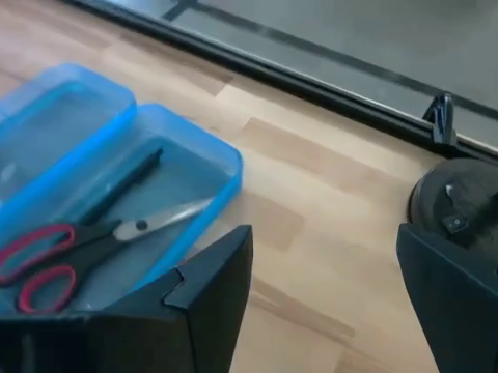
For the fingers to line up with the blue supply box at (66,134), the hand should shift 27 centimetres to the left.
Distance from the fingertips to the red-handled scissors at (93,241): 26 centimetres.
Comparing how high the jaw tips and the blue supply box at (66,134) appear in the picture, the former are lower.
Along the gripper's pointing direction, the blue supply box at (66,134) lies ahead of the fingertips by 27 centimetres.
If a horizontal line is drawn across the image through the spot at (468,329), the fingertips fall above it.
